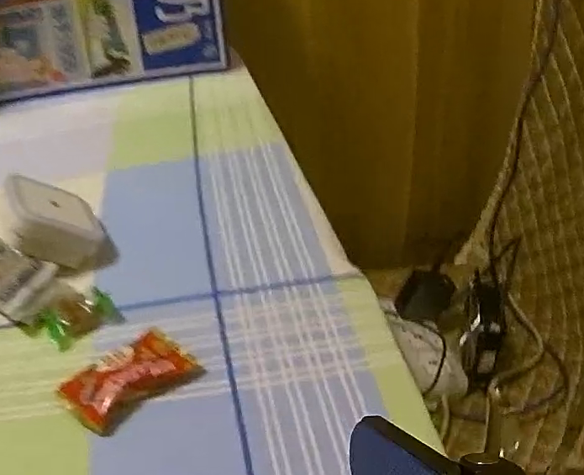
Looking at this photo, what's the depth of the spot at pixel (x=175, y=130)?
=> The camera is 0.556 m from the spot at pixel (x=175, y=130).
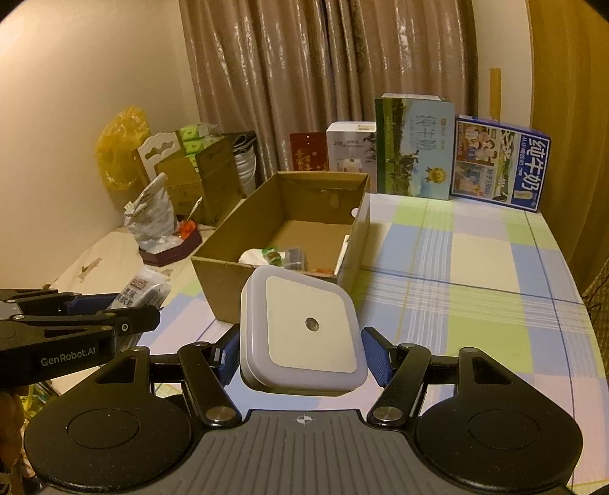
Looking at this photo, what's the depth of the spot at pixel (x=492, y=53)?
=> The camera is 0.732 m from the spot at pixel (x=492, y=53).
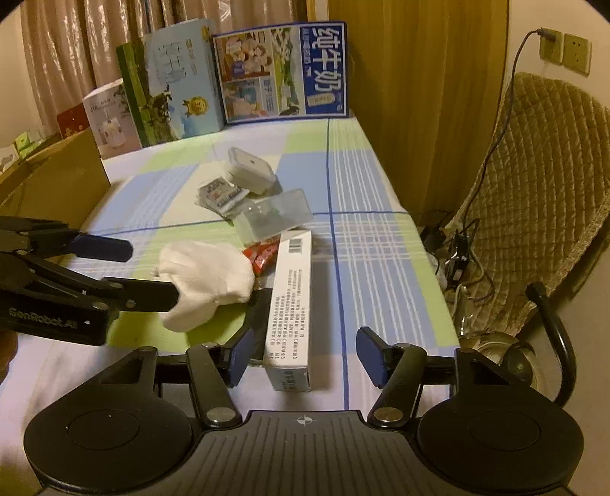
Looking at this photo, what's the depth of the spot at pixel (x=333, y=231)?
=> The camera is 0.302 m from the spot at pixel (x=333, y=231).
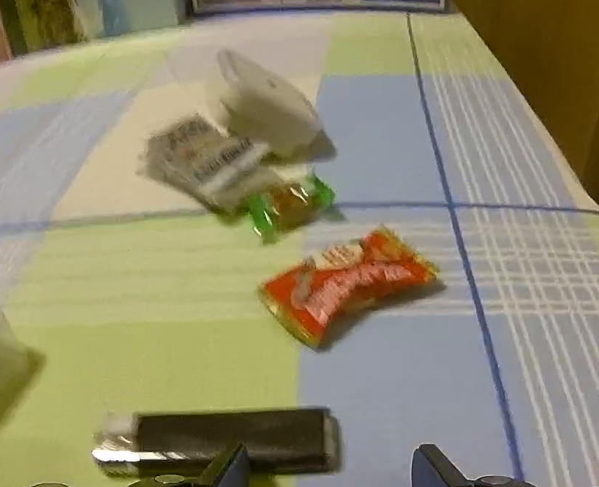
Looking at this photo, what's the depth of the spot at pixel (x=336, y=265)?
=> The camera is 0.222 m from the spot at pixel (x=336, y=265).
